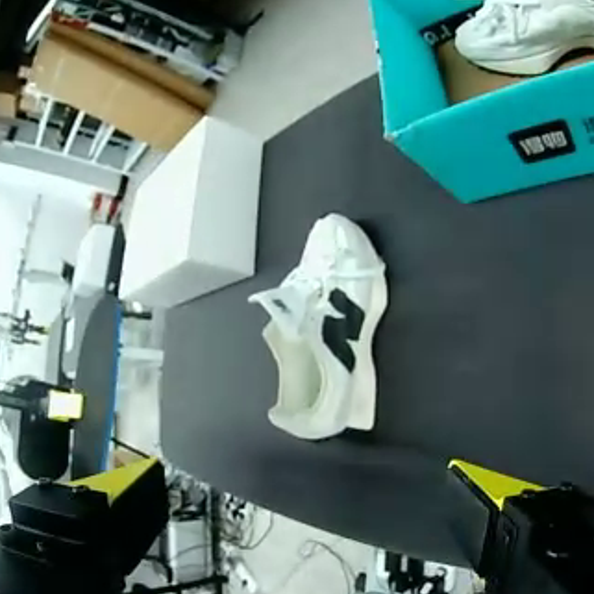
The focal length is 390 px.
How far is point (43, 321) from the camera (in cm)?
361.1
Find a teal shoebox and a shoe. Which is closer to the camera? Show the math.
Teal shoebox: pixel (496, 124), depth ≈ 26.7 cm
Shoe: pixel (328, 308), depth ≈ 45.4 cm
Depths: 26.7 < 45.4
Closer to the camera: teal shoebox
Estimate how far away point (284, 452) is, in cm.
58.6
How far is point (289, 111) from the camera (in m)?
2.136
